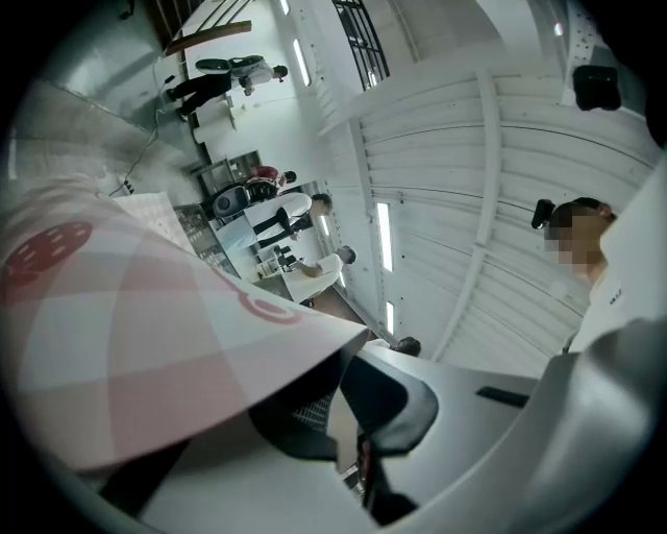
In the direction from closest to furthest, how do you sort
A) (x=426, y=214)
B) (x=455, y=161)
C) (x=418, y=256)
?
(x=455, y=161) → (x=426, y=214) → (x=418, y=256)

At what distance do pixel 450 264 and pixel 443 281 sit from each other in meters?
0.35

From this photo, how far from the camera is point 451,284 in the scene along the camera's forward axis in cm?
203.6

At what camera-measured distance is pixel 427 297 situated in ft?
8.60

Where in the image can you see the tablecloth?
(137,323)

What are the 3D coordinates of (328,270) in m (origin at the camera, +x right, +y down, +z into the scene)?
(-0.056, 0.038, 1.435)

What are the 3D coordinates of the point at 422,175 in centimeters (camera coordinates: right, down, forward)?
(115.0, -119.4, 174.8)

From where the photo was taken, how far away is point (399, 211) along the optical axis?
7.937 ft

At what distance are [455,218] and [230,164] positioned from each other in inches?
152.44

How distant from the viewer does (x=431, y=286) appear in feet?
7.97

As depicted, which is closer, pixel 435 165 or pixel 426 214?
pixel 435 165

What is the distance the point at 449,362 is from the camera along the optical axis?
222.4cm

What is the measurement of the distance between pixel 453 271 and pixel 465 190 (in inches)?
43.78

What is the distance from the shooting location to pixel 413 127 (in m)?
1.47

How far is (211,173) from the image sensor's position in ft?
7.62

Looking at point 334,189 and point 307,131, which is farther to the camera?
point 334,189

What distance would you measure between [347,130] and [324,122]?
110.8cm

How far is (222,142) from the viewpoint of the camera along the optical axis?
87.24 inches
